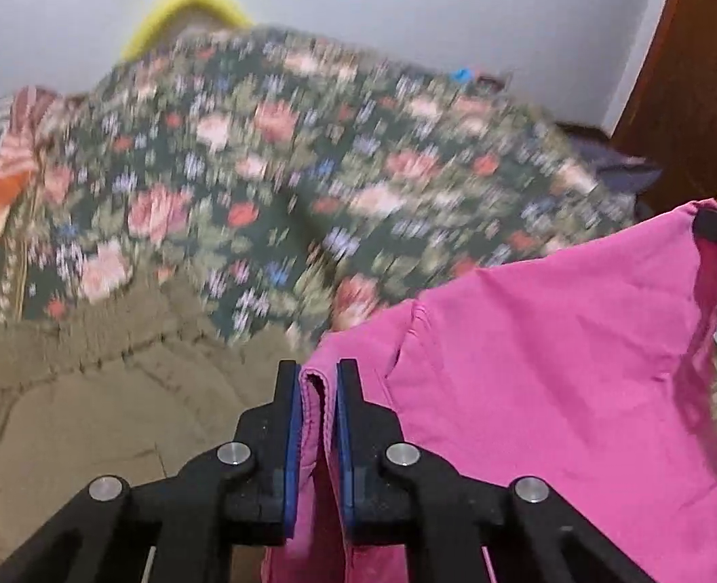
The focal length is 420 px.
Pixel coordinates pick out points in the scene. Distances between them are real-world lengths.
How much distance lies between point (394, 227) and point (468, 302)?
0.157m

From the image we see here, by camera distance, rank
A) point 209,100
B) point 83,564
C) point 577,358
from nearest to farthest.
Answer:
1. point 83,564
2. point 577,358
3. point 209,100

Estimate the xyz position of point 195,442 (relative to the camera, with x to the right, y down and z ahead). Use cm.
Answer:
(-8.3, 8.0, 19.5)

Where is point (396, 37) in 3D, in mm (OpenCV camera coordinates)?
(155, -901, 1292)

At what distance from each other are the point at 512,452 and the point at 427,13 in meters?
1.530

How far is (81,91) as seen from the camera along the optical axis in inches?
40.21

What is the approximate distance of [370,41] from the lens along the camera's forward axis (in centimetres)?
127.6

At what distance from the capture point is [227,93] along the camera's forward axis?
0.426 meters

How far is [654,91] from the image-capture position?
154.1cm

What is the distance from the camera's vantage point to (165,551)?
0.168 feet

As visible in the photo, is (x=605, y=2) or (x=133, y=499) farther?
(x=605, y=2)

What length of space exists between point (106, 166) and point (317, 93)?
25.7 centimetres

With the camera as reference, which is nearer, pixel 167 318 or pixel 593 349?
pixel 593 349

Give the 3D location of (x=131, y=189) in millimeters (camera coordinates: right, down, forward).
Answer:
(-216, -96, 347)

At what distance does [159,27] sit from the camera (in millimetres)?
967

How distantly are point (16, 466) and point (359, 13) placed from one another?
4.811 feet

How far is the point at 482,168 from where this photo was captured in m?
0.405

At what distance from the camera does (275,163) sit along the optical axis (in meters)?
0.397

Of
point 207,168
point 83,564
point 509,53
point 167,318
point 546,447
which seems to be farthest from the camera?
point 509,53

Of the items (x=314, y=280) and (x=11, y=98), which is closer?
(x=314, y=280)

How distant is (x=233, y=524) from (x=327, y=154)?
385 mm

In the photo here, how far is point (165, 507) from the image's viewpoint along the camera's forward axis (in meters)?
0.062

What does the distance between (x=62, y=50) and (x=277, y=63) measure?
1.017 m
